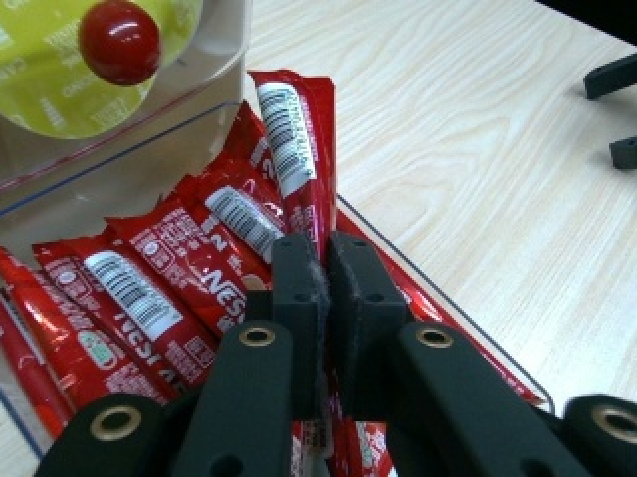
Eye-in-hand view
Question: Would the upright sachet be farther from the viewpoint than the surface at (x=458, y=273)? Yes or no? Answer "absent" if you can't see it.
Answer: no

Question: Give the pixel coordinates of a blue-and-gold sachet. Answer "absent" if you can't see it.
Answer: absent

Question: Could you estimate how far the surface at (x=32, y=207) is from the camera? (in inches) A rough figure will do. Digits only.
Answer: 5

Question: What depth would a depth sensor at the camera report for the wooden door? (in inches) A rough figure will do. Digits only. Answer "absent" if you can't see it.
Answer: absent

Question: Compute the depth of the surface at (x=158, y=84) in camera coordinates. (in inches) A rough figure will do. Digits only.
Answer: 5

